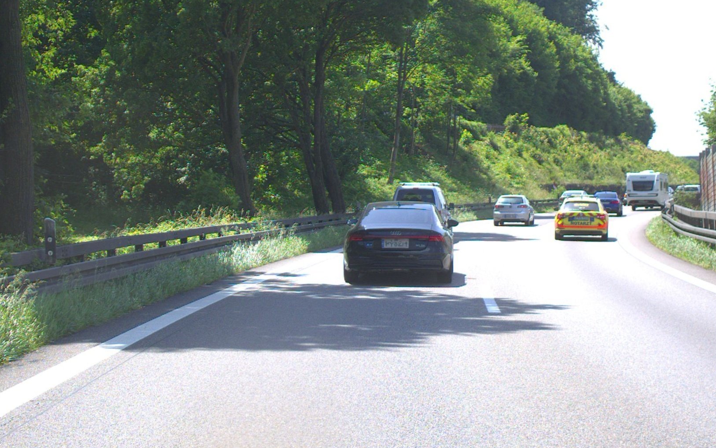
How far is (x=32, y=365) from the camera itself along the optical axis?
523 inches

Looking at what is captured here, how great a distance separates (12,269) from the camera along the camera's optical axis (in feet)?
53.6

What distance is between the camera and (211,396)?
1152 cm

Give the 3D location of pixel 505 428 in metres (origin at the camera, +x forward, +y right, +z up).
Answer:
(10.16, 0.99, -1.36)

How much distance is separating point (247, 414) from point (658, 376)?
424 cm

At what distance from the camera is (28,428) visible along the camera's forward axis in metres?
9.75

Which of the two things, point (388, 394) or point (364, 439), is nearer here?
point (364, 439)

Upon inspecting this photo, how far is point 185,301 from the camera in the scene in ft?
69.4

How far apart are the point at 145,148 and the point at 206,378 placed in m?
37.1

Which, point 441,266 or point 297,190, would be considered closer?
point 441,266

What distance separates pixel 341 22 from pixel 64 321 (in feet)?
140

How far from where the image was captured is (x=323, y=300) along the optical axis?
851 inches

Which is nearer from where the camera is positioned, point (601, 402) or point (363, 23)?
point (601, 402)

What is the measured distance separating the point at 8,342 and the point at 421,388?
3923 mm

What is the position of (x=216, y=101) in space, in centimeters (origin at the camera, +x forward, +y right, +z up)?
(5220, -488, 419)

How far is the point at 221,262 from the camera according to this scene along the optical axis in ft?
88.2

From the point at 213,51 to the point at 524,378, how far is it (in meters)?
34.6

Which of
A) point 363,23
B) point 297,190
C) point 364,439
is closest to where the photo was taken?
point 364,439

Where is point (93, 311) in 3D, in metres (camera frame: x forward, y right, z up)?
(17.30, -3.03, -0.99)

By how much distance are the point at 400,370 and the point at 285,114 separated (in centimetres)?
4646

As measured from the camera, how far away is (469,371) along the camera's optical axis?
13194 mm

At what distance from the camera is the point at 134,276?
21.1 m

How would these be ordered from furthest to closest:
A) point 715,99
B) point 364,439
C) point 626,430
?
point 715,99 > point 626,430 > point 364,439
